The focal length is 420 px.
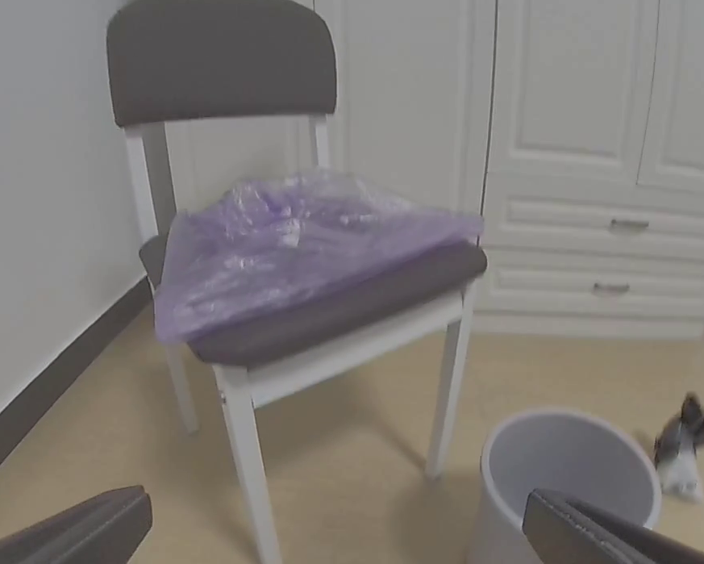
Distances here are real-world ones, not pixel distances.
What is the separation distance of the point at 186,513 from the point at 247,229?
1.637 ft

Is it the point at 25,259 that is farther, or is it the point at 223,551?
the point at 25,259

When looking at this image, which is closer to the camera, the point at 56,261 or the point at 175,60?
the point at 175,60

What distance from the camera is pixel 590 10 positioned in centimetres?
76.2

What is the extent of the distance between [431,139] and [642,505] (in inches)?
31.99

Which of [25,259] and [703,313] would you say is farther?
[703,313]

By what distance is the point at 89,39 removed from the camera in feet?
2.914

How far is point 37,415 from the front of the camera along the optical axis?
0.779 m

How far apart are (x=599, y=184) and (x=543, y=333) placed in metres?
0.444

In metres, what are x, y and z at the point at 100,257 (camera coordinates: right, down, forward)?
(-0.692, -0.069, 1.037)

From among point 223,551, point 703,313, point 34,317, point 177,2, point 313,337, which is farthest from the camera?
point 703,313

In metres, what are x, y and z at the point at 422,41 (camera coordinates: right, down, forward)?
(0.157, -0.526, 0.838)

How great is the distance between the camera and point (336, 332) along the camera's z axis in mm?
393

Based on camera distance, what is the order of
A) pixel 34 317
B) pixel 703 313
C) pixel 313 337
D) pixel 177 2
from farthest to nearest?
pixel 703 313 > pixel 34 317 > pixel 177 2 > pixel 313 337

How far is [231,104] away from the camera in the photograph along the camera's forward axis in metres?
0.609

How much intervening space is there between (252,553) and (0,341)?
0.662 meters

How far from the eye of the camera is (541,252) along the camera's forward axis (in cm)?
102.5

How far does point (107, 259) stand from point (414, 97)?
3.016 ft

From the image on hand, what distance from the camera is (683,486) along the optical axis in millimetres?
608

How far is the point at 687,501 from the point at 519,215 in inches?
28.64

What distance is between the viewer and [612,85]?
2.722ft

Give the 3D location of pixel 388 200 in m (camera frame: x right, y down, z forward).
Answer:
(0.051, -0.113, 0.576)

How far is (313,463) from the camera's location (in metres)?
0.744
